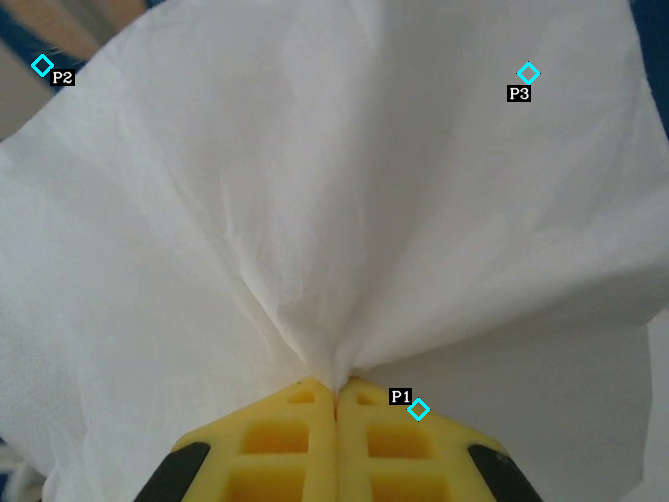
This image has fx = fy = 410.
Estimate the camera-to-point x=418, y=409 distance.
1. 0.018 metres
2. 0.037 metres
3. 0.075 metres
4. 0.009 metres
3.
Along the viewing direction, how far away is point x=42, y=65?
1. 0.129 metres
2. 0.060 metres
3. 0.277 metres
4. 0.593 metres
4.
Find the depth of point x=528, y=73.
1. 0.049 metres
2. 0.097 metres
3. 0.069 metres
2.
